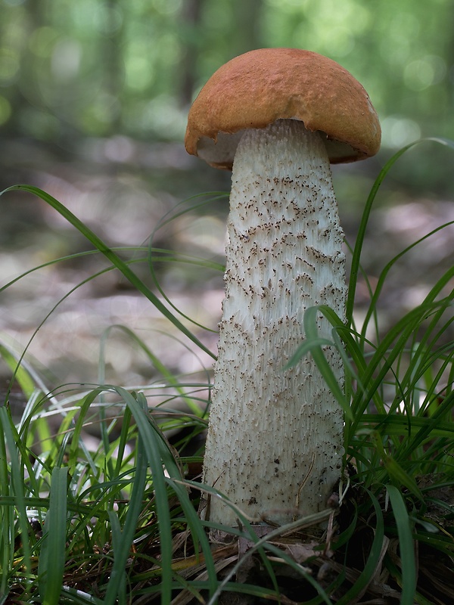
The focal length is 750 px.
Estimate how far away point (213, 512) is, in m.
0.268
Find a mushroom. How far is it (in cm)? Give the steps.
Position in the image: (279, 275)
Opposite edges: (272, 521), (287, 48)
Size in pixels = √((287 - 272)² + (521 - 48)²) = 473 px
True size ≈ 16.8 cm
Distance = focal length × true size / size in pixels = 750 × 16.8 / 473 = 26.6 cm
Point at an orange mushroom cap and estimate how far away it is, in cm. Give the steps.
Position in the image: (281, 98)
Opposite edges: (191, 107), (371, 104)
Size in pixels = √((371 - 191)² + (107 - 104)²) = 180 px
True size ≈ 6.2 cm
Distance = focal length × true size / size in pixels = 750 × 6.2 / 180 = 25.8 cm
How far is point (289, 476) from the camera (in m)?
0.262
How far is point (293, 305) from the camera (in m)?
0.267
